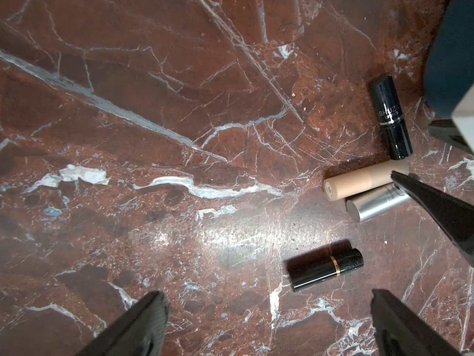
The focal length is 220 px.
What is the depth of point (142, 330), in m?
0.079
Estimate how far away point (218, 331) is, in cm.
22.8
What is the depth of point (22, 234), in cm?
16.8
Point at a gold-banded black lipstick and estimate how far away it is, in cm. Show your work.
Pixel: (325, 269)
Edge pixels: (290, 280), (361, 255)
Apparent size = √((361 - 290)² + (280 - 255)²) = 75 px
Real size ≈ 7.8 cm
Distance = focal length × real size / apparent size = 220 × 7.8 / 75 = 22.9 cm
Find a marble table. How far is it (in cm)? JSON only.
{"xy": [125, 118], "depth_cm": 16.7}
